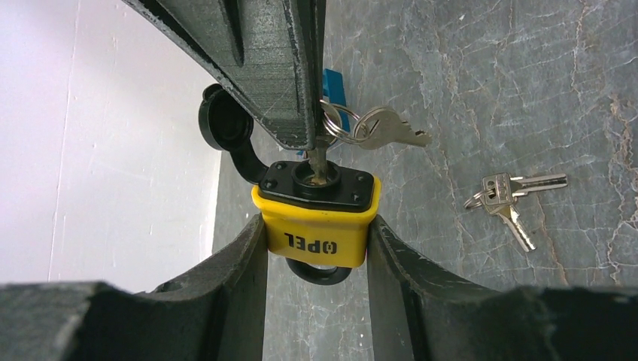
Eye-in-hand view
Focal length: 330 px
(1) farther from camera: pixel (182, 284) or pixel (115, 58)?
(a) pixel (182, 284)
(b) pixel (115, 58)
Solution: (b)
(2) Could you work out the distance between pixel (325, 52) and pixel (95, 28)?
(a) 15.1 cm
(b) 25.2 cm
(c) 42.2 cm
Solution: (c)
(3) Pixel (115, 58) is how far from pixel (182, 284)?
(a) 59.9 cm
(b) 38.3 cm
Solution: (a)
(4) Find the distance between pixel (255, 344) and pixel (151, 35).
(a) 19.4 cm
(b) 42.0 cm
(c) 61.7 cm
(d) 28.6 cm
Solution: (c)
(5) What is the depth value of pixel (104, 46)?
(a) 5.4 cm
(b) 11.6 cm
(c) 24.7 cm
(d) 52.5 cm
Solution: (d)
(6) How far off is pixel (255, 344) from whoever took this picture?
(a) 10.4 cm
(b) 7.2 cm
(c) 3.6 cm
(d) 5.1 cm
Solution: (a)
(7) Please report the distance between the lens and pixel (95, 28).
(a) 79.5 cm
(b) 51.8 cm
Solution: (b)
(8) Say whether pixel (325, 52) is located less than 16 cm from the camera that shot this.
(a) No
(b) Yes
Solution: (a)
